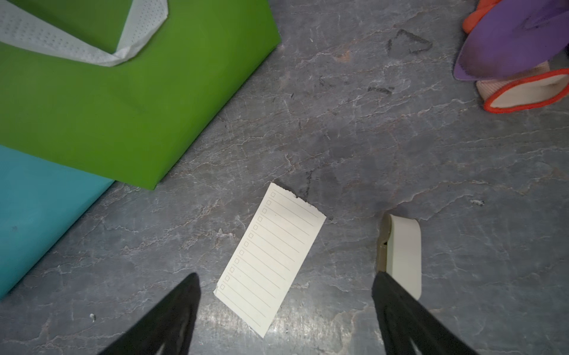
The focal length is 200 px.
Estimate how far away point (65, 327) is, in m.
0.24
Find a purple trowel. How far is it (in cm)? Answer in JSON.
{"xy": [508, 46], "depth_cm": 20.5}
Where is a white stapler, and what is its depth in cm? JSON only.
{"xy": [403, 252], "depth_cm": 16.8}
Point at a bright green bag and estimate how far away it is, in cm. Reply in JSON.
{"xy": [122, 107], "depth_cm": 16.9}
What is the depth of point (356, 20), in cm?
25.6
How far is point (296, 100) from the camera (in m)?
0.25
